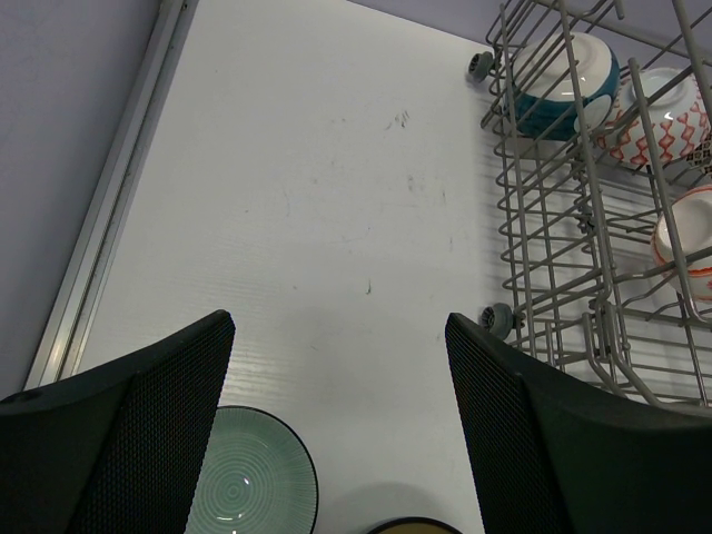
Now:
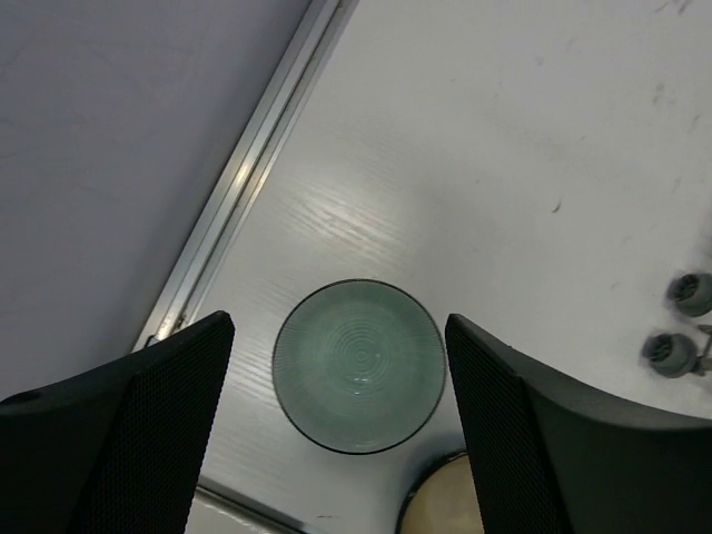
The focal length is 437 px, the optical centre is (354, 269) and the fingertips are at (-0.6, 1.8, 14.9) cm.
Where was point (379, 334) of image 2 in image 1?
[252, 465]
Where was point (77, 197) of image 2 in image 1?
out of view
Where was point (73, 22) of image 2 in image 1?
out of view
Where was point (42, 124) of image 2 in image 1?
out of view
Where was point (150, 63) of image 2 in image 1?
out of view
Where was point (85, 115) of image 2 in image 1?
out of view
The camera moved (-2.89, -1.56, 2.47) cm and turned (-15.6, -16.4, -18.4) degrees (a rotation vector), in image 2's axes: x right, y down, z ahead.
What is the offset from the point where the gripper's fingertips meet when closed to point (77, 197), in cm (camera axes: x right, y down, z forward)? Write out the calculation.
Match in image 1: out of view, so can't triangulate
Depth by eye ≈ 21.5 cm
Right of the camera ≈ -13.8 cm
Down from the camera ≈ -3.6 cm
Offset = (right, down, depth) − fingertips = (-13.8, -3.6, 21.5) − (-0.6, 1.8, 14.9) = (-13.2, -5.4, 6.6) cm
Would the fingertips close on that exact spot? no
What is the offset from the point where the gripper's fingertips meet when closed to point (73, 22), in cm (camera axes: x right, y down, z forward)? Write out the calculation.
Match in image 1: out of view, so can't triangulate
Depth by eye ≈ 16.6 cm
Right of the camera ≈ -10.8 cm
Down from the camera ≈ -9.5 cm
Offset = (right, down, depth) − fingertips = (-10.8, -9.5, 16.6) − (-0.6, 1.8, 14.9) = (-10.2, -11.3, 1.7) cm
Would the fingertips close on that exact spot? no
